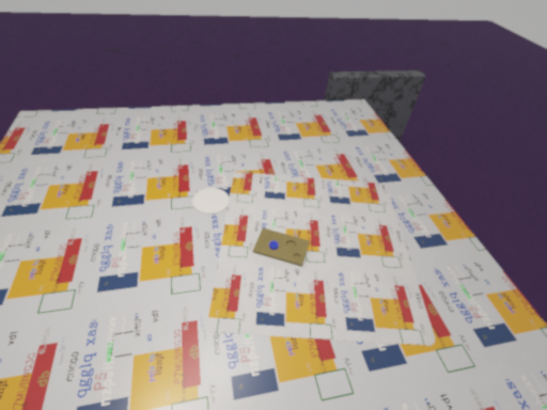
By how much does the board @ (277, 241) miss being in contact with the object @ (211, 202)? 11 cm
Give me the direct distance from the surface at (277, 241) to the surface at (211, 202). 20 cm
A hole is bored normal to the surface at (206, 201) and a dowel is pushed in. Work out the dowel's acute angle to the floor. 90 degrees
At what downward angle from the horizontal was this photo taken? 45 degrees
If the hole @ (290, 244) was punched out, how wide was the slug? 2 cm
